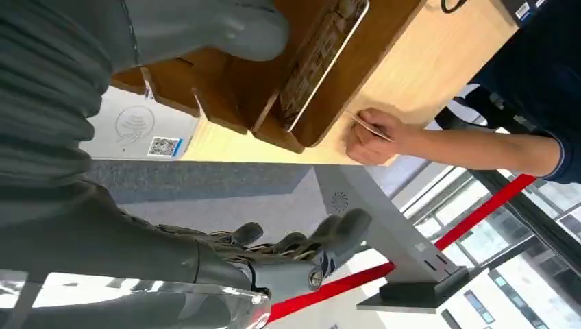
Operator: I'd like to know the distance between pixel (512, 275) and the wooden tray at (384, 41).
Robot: ~3.82m
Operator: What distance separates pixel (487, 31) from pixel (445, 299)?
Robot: ~0.78m
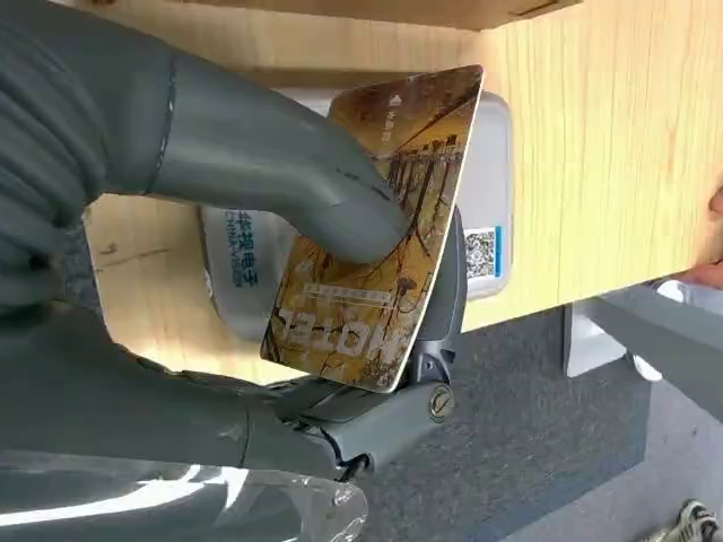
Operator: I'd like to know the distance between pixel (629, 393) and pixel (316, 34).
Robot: ~1.71m
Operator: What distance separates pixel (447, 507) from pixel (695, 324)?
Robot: ~0.77m
